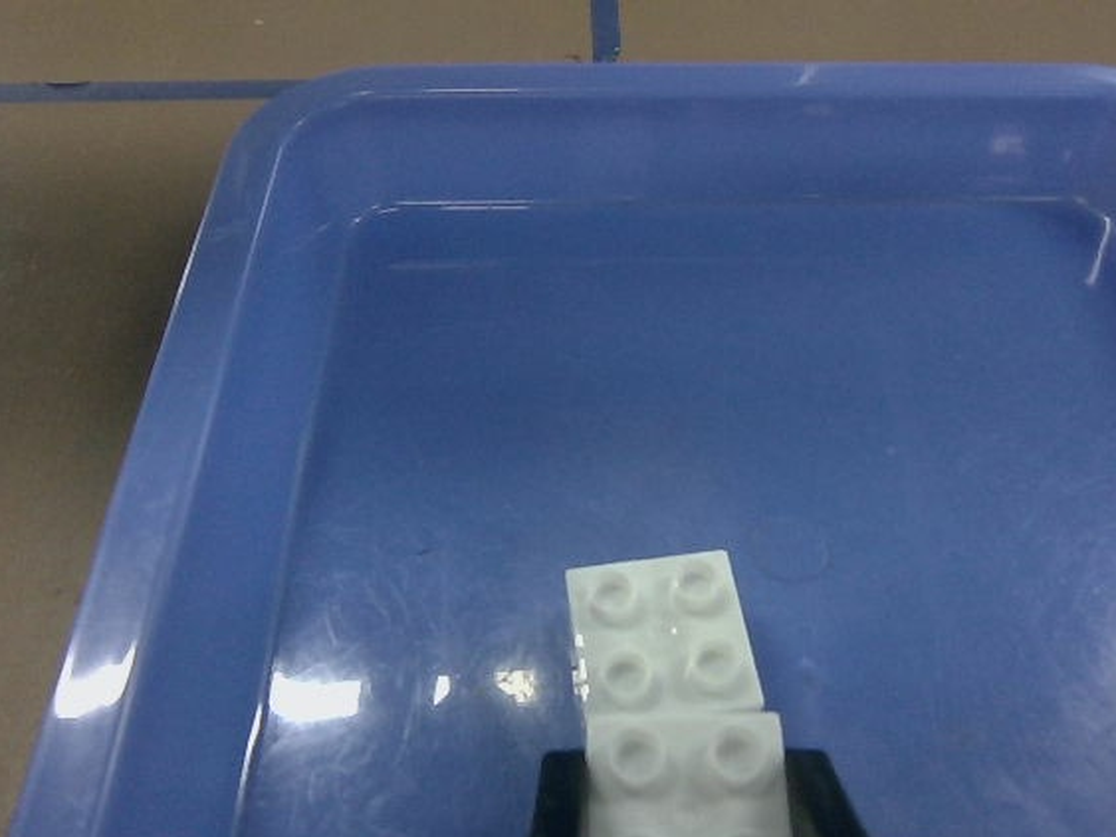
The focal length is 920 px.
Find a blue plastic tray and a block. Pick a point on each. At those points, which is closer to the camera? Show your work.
Blue plastic tray: at (883, 332), depth ≈ 24.1 cm
Block: at (659, 623), depth ≈ 17.1 cm
Comparison: 17.1 < 24.1
Closer to the camera: block
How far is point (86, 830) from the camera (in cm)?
14.4
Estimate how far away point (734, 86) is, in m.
0.249
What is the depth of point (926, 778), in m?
0.176
